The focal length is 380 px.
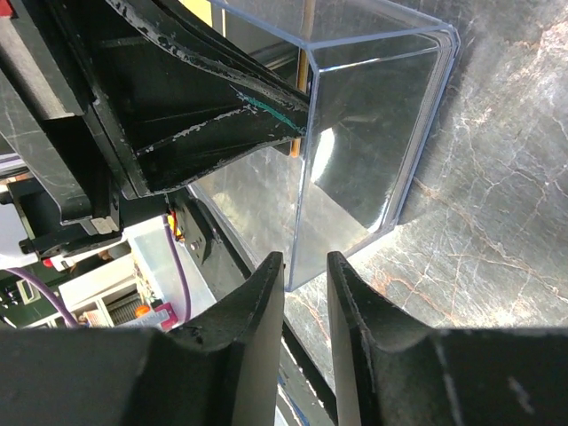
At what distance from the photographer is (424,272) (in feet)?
0.561

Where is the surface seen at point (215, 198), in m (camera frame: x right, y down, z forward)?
(-0.064, -0.014, 0.366)

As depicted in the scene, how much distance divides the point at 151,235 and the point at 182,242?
0.206 meters

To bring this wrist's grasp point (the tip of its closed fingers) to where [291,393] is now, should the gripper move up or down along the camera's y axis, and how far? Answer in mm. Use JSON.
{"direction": "down", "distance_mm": 162}

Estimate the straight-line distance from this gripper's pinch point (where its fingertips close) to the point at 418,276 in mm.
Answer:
62

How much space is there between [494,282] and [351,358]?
103mm

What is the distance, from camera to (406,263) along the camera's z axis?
17.8 centimetres

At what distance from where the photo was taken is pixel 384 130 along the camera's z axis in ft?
0.429

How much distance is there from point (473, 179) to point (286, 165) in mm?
125

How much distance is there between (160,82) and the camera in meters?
0.136

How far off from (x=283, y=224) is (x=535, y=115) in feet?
0.590

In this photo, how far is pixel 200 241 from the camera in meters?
0.413

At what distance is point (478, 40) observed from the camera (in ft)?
0.380

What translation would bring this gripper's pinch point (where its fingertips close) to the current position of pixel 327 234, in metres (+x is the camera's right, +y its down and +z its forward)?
(0.008, -0.009, 0.001)

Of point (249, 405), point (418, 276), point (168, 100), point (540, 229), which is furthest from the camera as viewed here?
point (418, 276)

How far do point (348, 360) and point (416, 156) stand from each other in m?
0.101

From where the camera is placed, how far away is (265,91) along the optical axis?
0.492ft

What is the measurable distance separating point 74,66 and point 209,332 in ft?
0.278

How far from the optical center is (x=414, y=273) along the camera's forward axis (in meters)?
0.176

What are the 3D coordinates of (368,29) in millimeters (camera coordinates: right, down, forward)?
(32, -70, 143)

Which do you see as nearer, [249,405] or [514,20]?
[249,405]

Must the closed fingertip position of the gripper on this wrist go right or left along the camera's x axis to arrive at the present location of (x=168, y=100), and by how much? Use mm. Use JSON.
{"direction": "left", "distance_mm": 51}

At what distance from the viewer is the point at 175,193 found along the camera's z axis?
1.399 feet

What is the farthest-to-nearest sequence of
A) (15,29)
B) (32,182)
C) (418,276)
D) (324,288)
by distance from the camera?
(32,182)
(324,288)
(418,276)
(15,29)

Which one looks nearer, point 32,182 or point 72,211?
point 72,211

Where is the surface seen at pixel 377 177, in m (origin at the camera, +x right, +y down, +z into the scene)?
(0.036, -0.013, 0.146)

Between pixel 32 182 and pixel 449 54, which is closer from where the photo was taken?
pixel 449 54
